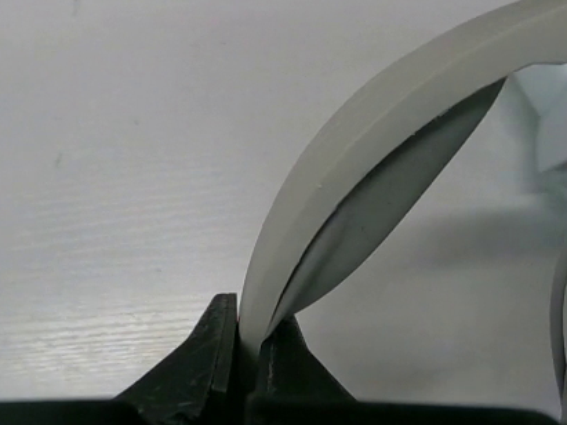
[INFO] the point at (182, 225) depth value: 30.4 centimetres
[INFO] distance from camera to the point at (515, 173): 31.5 centimetres
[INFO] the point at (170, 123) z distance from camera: 32.0 centimetres
